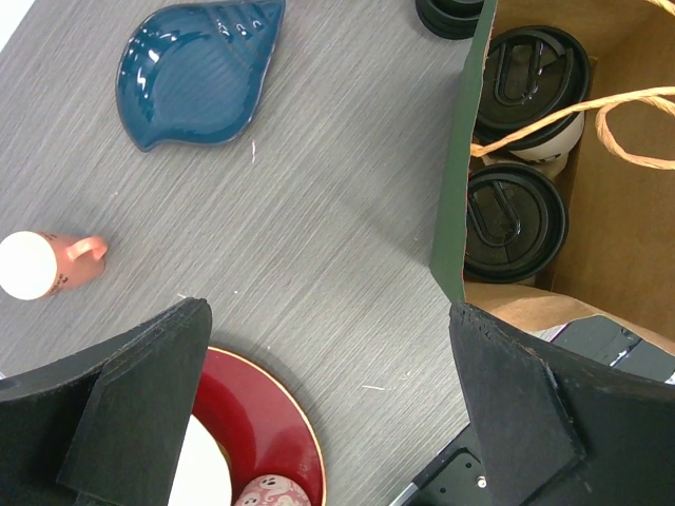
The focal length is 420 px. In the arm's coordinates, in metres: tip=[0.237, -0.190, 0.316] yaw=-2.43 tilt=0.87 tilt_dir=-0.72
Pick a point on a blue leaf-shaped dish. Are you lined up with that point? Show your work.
Blue leaf-shaped dish: pixel (195, 60)
Spot straight below the gripper: (376, 267)
Gap right in the picture ≈ -0.196 m
Gap up in the picture ≈ 0.224 m
Picture right, in the arm's axes = (cos(yaw), sin(yaw)) = (cos(-2.43), sin(-2.43)) = (-0.757, -0.653)
Picture up, in the arm's axes = (-sin(yaw), cos(yaw)) = (0.653, -0.757)
Move = gap right × picture right + gap up × picture up = -0.196 × (-0.757, -0.653) + 0.224 × (0.653, -0.757) = (0.295, -0.042) m
New position = tip + move = (0.237, -0.190) + (0.295, -0.042) = (0.532, -0.232) m
Length of the move = √(0.295² + (-0.042)²) = 0.298 m
Lined up (within 0.02 m)? 0.298 ≥ 0.02, so no
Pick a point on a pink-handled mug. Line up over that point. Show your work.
Pink-handled mug: pixel (43, 264)
Spot straight below the gripper: (376, 267)
Gap right in the picture ≈ -0.326 m
Gap up in the picture ≈ 0.004 m
Picture right, in the arm's axes = (cos(yaw), sin(yaw)) = (cos(-2.43), sin(-2.43)) = (-0.757, -0.653)
Picture up, in the arm's axes = (-sin(yaw), cos(yaw)) = (0.653, -0.757)
Move = gap right × picture right + gap up × picture up = -0.326 × (-0.757, -0.653) + 0.004 × (0.653, -0.757) = (0.249, 0.210) m
New position = tip + move = (0.237, -0.190) + (0.249, 0.210) = (0.486, 0.020) m
Length of the move = √(0.249² + 0.210²) = 0.326 m
Lined up already (within 0.02 m)? 0.326 ≥ 0.02, so no
